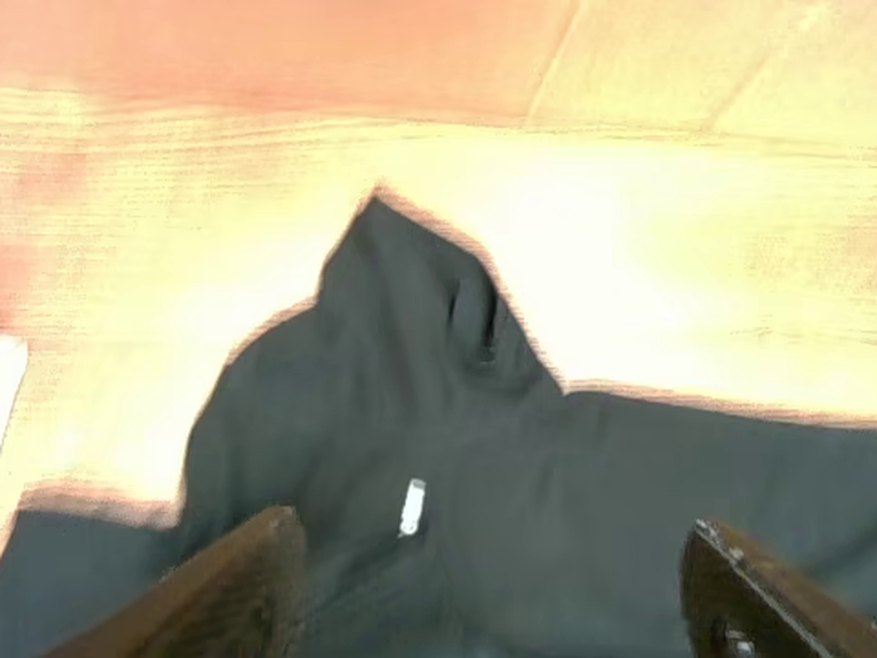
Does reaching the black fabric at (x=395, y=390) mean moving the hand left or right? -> Left, I think.
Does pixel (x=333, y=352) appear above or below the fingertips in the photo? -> Pixel (x=333, y=352) appears above the fingertips in the photo.
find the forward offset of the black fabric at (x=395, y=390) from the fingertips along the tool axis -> It's 0.23 meters.
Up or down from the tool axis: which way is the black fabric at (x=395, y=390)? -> Move down.
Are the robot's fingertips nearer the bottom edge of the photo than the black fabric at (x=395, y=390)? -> Yes.
